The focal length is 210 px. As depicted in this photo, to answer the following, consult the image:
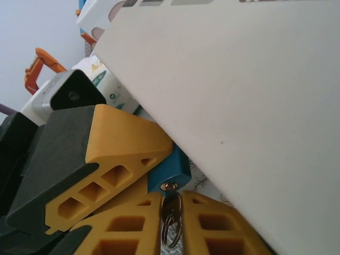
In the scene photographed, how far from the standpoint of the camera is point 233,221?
0.229 feet

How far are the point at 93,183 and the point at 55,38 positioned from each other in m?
0.64

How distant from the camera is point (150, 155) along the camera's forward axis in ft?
0.30

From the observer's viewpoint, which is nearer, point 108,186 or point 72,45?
point 108,186

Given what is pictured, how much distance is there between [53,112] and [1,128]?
0.100ft

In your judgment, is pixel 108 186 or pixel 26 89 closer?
pixel 108 186

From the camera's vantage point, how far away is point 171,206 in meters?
0.10

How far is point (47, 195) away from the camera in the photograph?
0.253 ft

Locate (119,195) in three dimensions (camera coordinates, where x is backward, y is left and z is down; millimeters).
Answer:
(-104, 25, 34)

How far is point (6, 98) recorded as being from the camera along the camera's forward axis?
520 mm

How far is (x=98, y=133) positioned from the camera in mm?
86

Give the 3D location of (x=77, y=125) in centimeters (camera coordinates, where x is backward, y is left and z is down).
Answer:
(-9.5, 4.2, -0.1)

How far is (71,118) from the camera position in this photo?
10.1 centimetres

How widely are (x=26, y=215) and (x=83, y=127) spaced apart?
3.9cm

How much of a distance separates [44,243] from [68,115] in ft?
0.19

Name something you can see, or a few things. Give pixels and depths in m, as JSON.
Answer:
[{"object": "key", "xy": [171, 204], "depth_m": 0.095}, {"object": "padlock", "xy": [171, 171], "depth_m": 0.096}]

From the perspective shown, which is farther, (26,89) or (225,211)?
(26,89)

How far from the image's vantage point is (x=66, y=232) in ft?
0.32
